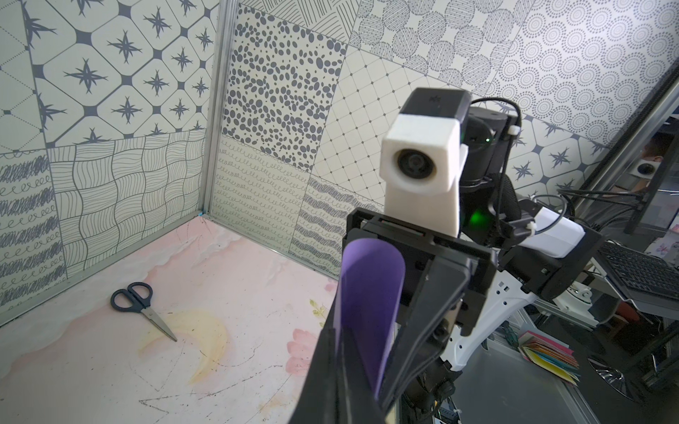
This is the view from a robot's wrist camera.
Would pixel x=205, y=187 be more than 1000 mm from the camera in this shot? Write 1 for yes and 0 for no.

0

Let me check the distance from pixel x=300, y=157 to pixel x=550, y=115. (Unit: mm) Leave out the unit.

652

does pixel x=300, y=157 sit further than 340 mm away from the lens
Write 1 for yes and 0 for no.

1

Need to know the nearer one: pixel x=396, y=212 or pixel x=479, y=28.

pixel x=396, y=212

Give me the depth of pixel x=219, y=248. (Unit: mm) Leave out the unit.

717

